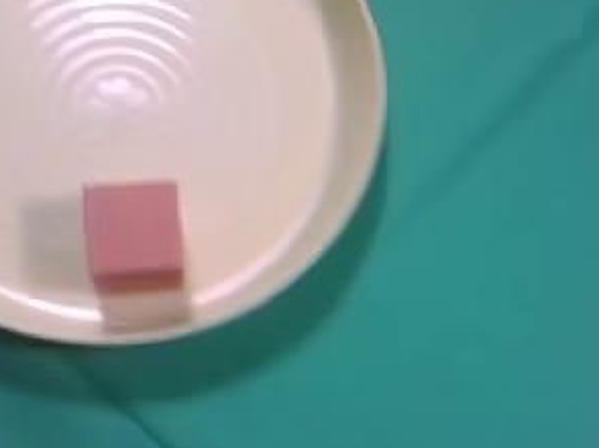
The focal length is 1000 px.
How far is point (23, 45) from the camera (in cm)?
36.7
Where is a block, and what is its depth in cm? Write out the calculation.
Position in the image: (133, 218)
Opposite edges: (131, 185), (137, 290)
Size in the image = sqrt((137 - 131)^2 + (290 - 185)^2) = 105 px
Actual size ≈ 3.5 cm
Distance = focal length * actual size / size in the image = 1000 * 3.5 / 105 = 33.3 cm
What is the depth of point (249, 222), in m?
0.36
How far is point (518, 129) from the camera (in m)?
0.39
